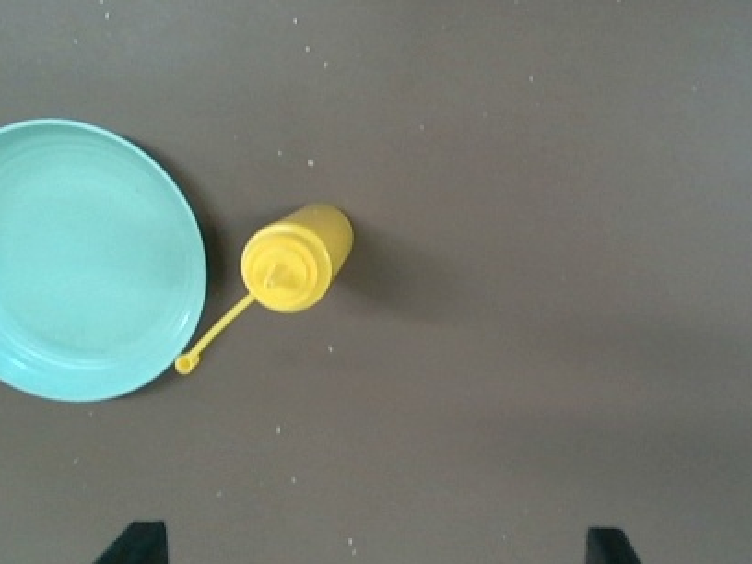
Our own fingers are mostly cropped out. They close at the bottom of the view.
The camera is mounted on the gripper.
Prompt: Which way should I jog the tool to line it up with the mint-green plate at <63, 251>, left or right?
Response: Left

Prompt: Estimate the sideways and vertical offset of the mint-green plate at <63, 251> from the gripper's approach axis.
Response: 249mm left and 42mm up

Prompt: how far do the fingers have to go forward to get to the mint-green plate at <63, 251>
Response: ~356mm

